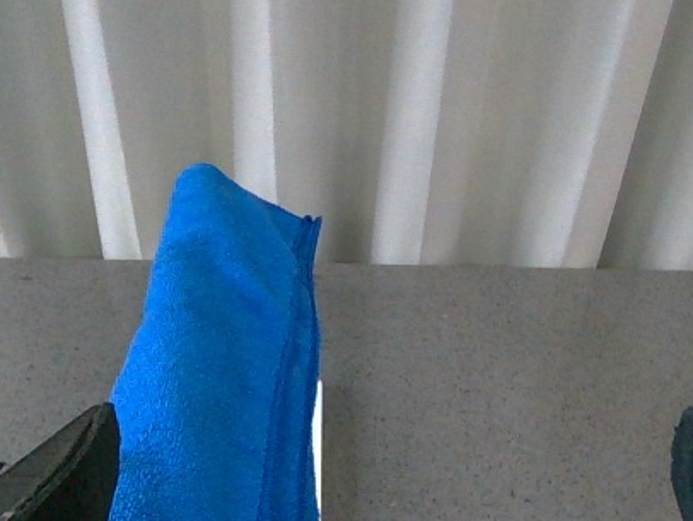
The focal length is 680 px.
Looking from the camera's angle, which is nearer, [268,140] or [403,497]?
[403,497]

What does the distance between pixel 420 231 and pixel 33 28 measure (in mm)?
401

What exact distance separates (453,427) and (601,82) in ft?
1.114

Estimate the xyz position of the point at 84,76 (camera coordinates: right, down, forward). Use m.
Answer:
(-0.226, -0.158, 0.585)

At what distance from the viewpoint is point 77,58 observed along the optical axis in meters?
0.581

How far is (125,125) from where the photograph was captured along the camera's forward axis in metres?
0.608

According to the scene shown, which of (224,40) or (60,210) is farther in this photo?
(60,210)

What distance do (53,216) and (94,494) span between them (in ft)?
2.181

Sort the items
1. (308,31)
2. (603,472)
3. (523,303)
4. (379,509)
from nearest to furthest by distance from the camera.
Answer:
(379,509) < (603,472) < (308,31) < (523,303)

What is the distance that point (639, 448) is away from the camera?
0.499 m

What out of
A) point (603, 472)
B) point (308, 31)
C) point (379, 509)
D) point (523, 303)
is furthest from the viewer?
point (523, 303)

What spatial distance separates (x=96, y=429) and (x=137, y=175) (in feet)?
1.902

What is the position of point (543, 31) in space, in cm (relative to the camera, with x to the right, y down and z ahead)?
(17.5, -20.3, 61.9)

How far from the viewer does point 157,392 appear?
295mm

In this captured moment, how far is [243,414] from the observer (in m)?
0.306

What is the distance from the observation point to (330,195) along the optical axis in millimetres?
680

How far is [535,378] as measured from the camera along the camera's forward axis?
0.565 m

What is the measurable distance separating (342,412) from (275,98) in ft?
0.906

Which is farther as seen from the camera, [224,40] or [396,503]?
[224,40]

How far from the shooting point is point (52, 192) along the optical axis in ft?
2.231

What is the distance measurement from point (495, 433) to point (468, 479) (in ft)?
0.180

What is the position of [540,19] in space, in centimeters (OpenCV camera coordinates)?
(17.0, -21.2, 61.2)

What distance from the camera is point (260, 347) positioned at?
34.4cm
